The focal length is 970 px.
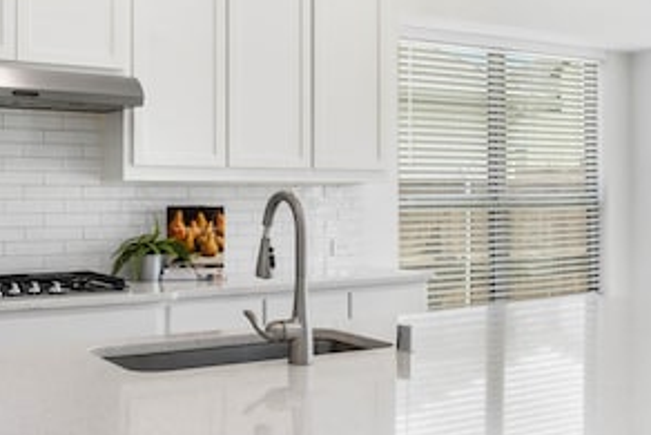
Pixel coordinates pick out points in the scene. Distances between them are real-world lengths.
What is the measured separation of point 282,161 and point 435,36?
1.70m

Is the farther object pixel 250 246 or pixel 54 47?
pixel 250 246

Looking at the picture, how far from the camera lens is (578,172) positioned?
6479 millimetres

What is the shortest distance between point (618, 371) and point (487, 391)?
1.23 ft

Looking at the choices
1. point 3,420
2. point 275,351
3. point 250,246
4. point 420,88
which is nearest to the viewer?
point 3,420

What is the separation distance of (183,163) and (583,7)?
301cm

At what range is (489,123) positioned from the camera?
5986 millimetres

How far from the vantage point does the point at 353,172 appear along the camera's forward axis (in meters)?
4.68

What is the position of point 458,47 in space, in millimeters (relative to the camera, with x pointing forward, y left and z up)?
(5809, -800, 1018)

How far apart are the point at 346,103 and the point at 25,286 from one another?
1.73 metres

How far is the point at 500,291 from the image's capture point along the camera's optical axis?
6058 millimetres

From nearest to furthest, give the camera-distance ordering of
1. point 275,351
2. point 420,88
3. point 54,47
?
point 275,351
point 54,47
point 420,88

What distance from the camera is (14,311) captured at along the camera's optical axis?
354 centimetres

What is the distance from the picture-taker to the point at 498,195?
603cm

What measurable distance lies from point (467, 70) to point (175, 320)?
275cm

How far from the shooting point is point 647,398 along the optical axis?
1757mm

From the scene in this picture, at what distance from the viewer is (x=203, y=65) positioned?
167 inches

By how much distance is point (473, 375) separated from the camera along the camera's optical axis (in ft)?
6.52

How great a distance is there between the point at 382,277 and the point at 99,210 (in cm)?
130

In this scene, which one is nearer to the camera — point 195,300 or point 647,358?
point 647,358

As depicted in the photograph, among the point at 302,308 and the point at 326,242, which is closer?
the point at 302,308

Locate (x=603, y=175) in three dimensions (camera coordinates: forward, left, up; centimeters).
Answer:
(657, -191, 29)

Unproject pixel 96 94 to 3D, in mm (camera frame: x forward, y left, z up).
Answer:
(3794, 870, 469)
